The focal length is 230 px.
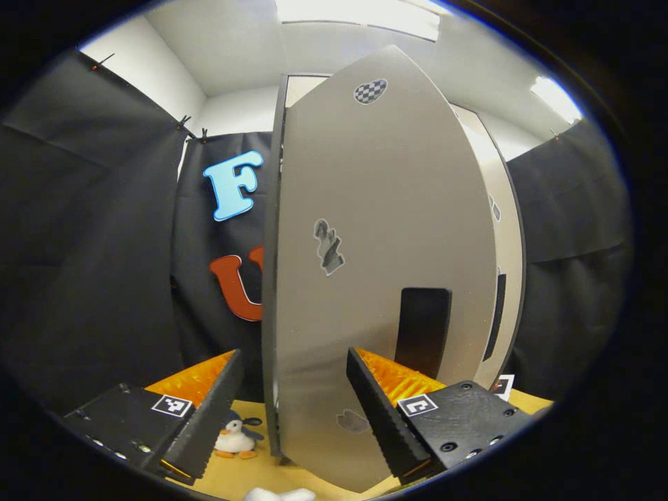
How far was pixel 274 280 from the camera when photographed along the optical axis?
0.964ft

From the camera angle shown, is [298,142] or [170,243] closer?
[298,142]

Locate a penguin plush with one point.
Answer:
(236, 438)

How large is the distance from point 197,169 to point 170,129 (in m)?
0.27

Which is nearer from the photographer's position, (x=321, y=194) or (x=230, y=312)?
(x=321, y=194)

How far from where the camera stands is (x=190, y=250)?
800 millimetres

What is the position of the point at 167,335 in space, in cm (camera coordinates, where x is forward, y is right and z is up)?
(65.2, -64.8, -38.7)

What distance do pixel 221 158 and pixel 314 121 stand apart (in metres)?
0.81

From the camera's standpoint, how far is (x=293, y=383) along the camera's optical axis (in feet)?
0.85

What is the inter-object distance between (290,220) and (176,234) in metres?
0.78

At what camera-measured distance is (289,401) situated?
26.2cm

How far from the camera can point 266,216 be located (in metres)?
0.31

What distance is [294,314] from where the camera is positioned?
26.8 cm

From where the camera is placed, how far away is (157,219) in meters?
0.65

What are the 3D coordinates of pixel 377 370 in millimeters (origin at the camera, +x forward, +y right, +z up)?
(109, 27, -76)

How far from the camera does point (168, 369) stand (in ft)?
1.97

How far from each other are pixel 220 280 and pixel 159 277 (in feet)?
0.86

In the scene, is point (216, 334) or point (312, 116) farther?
point (216, 334)
